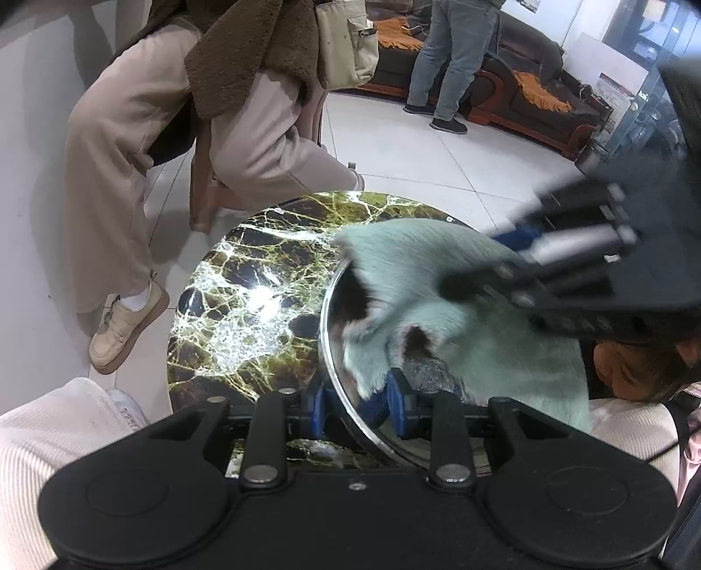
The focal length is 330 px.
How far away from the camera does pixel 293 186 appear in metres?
0.580

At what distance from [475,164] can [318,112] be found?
3.005ft

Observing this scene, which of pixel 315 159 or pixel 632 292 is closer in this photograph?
pixel 632 292

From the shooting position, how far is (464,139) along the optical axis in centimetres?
148.5

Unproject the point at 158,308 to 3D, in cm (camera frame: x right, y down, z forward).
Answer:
(-49.4, 3.7, 69.7)

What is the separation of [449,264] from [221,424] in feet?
0.394

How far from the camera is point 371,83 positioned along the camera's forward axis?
1454 millimetres

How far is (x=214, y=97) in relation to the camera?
38.5cm

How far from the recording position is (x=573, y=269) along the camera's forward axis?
0.344 ft

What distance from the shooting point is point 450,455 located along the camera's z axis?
0.064 meters

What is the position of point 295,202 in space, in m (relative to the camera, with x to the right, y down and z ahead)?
(-0.051, -0.075, 0.258)

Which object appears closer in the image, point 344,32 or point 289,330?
point 289,330

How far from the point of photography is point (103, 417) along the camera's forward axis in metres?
0.356

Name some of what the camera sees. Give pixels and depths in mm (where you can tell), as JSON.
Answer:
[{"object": "dark sofa", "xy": [539, 92], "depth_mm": 1526}, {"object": "white ribbed sleeve", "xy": [57, 443]}, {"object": "pale green fluffy cloth", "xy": [433, 279], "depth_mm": 153}, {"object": "round marble table", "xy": [246, 298], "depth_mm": 194}, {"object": "shiny steel bowl", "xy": [335, 333]}]

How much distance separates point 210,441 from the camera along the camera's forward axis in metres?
0.070

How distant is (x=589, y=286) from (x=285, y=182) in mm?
551

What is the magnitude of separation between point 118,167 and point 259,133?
0.256 m

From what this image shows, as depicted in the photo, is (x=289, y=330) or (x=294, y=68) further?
(x=294, y=68)
